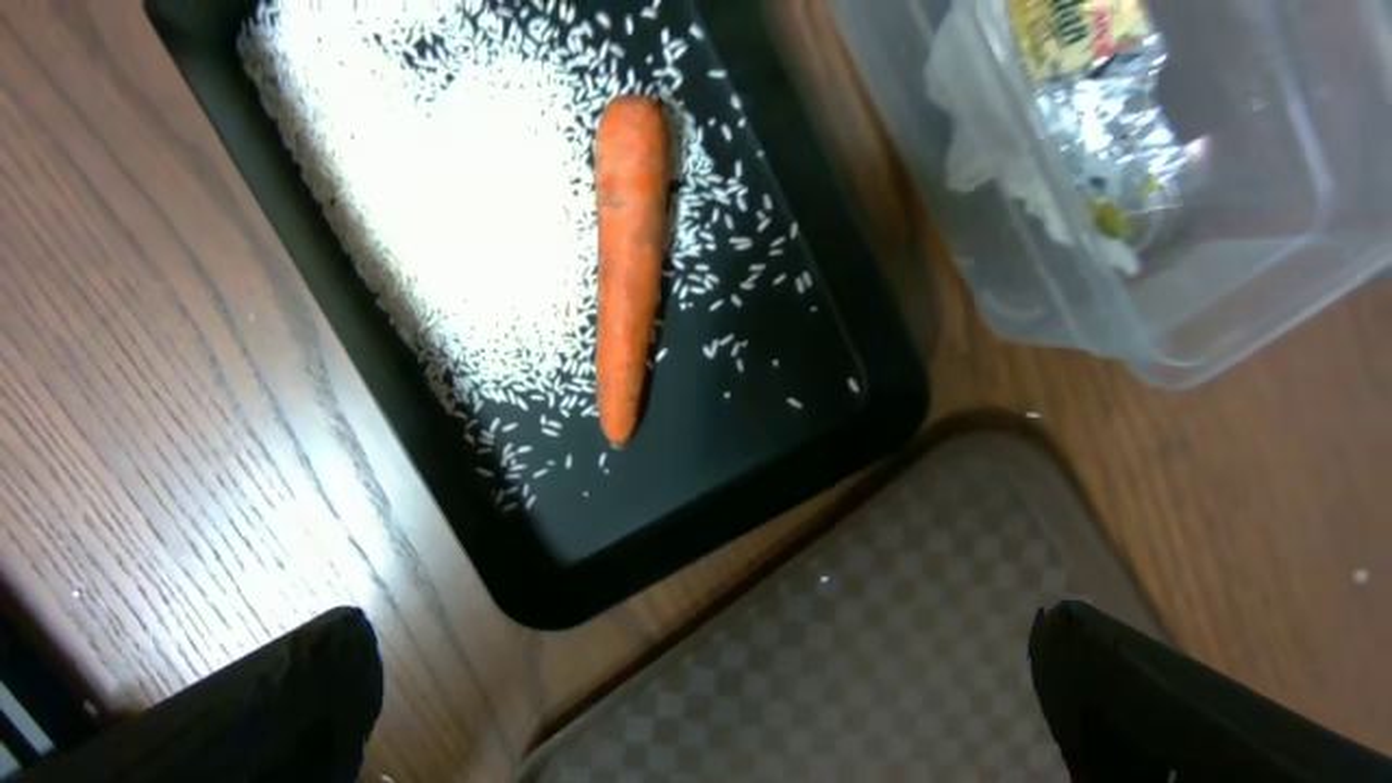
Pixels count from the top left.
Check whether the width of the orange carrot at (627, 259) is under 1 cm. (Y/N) N
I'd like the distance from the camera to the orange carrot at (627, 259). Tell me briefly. Somewhere near 26.5 cm.
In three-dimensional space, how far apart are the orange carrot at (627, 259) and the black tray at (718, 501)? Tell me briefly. Best guess: 10.9 cm.
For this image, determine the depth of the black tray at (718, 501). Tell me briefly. About 30.3 cm.
